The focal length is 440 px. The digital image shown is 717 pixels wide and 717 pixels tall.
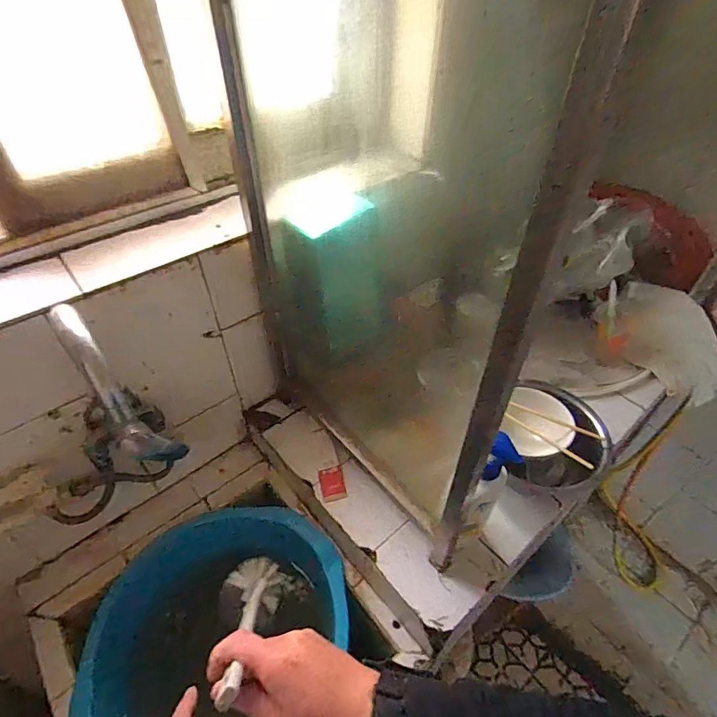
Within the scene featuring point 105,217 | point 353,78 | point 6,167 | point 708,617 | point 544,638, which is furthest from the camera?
point 708,617

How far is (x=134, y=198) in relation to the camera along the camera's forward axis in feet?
2.083

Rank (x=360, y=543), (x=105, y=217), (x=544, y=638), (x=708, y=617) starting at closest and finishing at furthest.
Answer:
(x=105, y=217), (x=360, y=543), (x=544, y=638), (x=708, y=617)

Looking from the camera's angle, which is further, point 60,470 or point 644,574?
point 644,574

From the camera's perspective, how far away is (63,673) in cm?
66.7

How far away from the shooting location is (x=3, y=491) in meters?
0.610

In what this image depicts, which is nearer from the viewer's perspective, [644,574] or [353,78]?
[353,78]

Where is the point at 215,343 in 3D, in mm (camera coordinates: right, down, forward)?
(-241, -25, 745)

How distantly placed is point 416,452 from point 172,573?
474 mm

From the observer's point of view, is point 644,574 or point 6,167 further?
point 644,574

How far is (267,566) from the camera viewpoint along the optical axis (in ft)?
2.139

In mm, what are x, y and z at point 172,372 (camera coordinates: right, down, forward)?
(-300, 23, 715)

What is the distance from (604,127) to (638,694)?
1549 mm

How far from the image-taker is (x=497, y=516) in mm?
758

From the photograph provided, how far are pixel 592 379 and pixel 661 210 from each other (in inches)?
18.12

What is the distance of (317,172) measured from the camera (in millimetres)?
798

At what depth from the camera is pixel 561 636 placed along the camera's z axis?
137.4 centimetres

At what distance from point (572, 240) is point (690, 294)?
407mm

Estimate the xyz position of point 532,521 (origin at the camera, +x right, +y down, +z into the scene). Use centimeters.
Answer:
(29.4, 27.6, 74.9)

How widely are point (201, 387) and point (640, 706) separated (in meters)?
1.542

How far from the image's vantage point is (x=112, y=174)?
0.598m

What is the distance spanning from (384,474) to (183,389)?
36.2cm

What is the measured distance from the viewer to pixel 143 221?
0.665 metres
